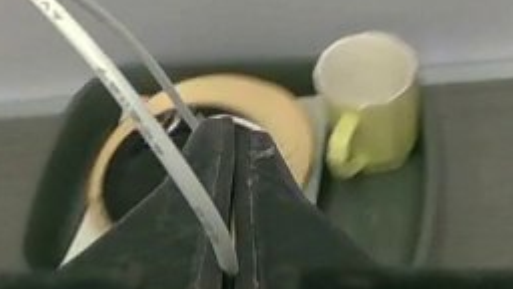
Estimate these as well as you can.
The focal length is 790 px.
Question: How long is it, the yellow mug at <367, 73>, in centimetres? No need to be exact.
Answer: 12cm or so.

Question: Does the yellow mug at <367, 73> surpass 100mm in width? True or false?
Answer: False

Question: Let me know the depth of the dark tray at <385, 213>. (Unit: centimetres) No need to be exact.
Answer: Maybe 67cm.

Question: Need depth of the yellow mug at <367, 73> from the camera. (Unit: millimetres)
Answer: 662mm or so.

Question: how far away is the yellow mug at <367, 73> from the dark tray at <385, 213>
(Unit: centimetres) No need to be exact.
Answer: 12cm

